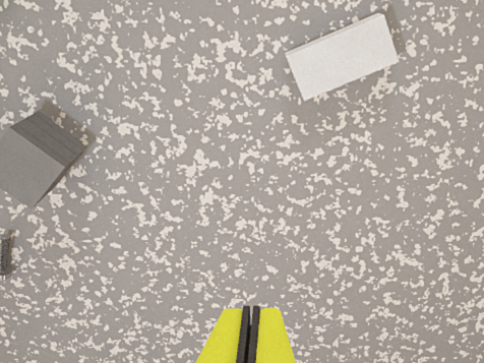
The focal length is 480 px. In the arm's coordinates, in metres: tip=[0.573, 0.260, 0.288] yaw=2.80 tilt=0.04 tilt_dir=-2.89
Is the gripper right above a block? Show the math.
Block: at (343, 56)
Where the gripper would land: (265, 78)
Gap right in the image ~ 0.063 m
Gap up in the image ~ 0.022 m
Image right, in the arm's axes = (cos(yaw), sin(yaw)) = (cos(2.80), sin(2.80)) = (-0.942, 0.335)
Image up, in the arm's axes = (-sin(yaw), cos(yaw)) = (-0.335, -0.942)
Move = gap right * image right + gap up * image up = 0.063 * (-0.942, 0.335) + 0.022 * (-0.335, -0.942) = (-0.067, 0.000) m
New position = tip + move = (0.573, 0.260) + (-0.067, 0.000) = (0.506, 0.260) m
Length of the move = sqrt((-0.067)**2 + 0.000**2) = 0.067 m
Lined up (within 0.02 m)? 0.067 >= 0.02, so no
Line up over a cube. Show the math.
Cube: at (32, 159)
Where the gripper would land: (265, 78)
Gap right in the image ~ -0.189 m
Gap up in the image ~ -0.049 m
Image right, in the arm's axes = (cos(yaw), sin(yaw)) = (cos(2.80), sin(2.80)) = (-0.942, 0.335)
Image up, in the arm's axes = (-sin(yaw), cos(yaw)) = (-0.335, -0.942)
Move = gap right * image right + gap up * image up = -0.189 * (-0.942, 0.335) + (-0.049) * (-0.335, -0.942) = (0.194, -0.017) m
New position = tip + move = (0.573, 0.260) + (0.194, -0.017) = (0.767, 0.243) m
Length of the move = sqrt(0.194**2 + (-0.017)**2) = 0.195 m
Lined up before the move (within 0.02 m)? 0.195 >= 0.02, so no
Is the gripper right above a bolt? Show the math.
Bolt: at (2, 265)
Where the gripper would land: (265, 78)
Gap right in the image ~ -0.261 m
Gap up in the image ~ -0.171 m
Image right, in the arm's axes = (cos(yaw), sin(yaw)) = (cos(2.80), sin(2.80)) = (-0.942, 0.335)
Image up, in the arm's axes = (-sin(yaw), cos(yaw)) = (-0.335, -0.942)
Move = gap right * image right + gap up * image up = -0.261 * (-0.942, 0.335) + (-0.171) * (-0.335, -0.942) = (0.303, 0.074) m
New position = tip + move = (0.573, 0.260) + (0.303, 0.074) = (0.876, 0.334) m
Length of the move = sqrt(0.303**2 + 0.074**2) = 0.312 m
Lined up (within 0.02 m)? 0.312 >= 0.02, so no
